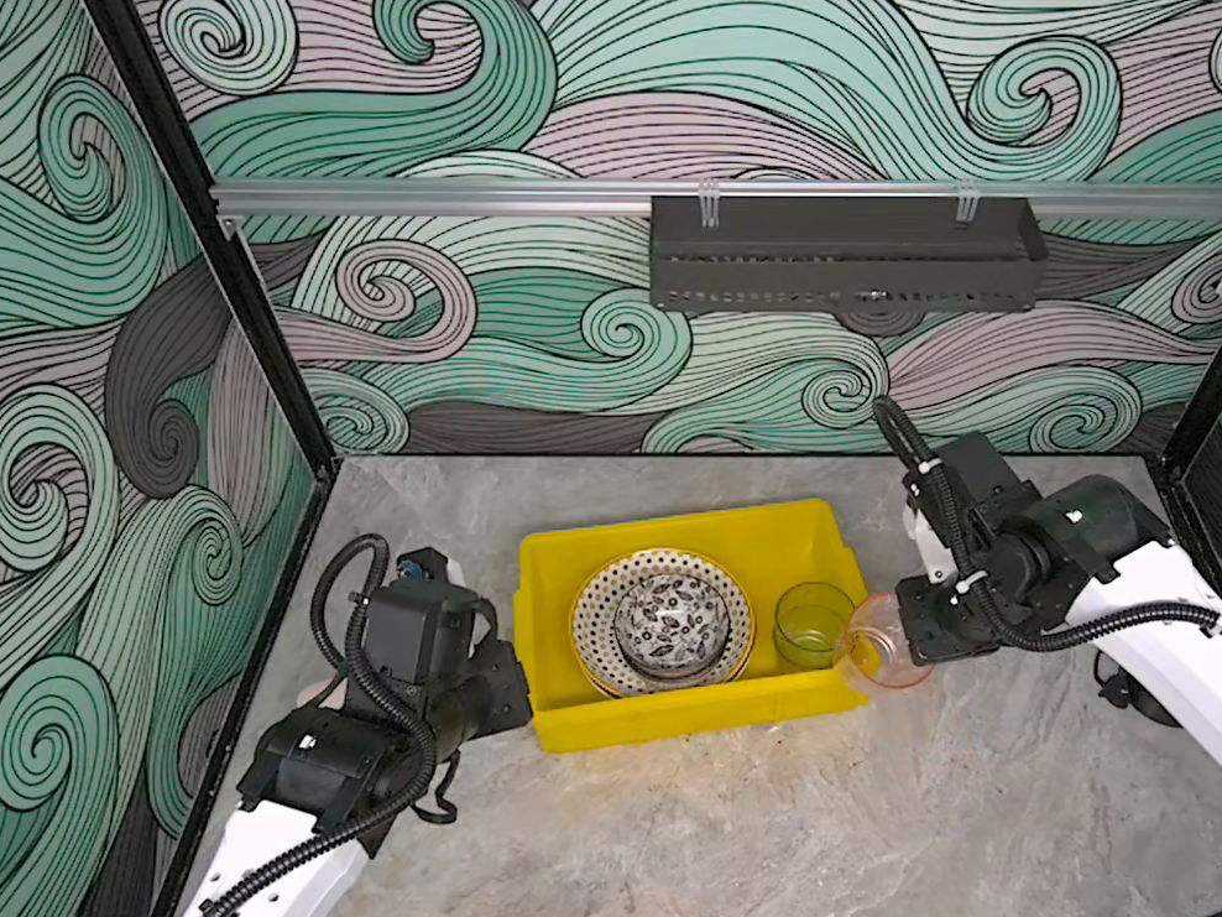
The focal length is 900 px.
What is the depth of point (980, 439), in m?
0.61
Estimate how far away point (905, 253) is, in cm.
96.8
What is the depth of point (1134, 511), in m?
0.53
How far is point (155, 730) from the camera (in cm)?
91.5
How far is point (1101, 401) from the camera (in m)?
1.21
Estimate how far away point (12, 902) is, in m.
0.73
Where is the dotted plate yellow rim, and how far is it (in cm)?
(651, 621), 95.9 cm
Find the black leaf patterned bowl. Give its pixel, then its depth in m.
(669, 625), 0.961 m
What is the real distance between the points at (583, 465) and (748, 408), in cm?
24.1
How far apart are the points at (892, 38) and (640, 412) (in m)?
0.54
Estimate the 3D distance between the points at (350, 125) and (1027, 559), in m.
0.82
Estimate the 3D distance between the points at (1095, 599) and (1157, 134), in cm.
66.1
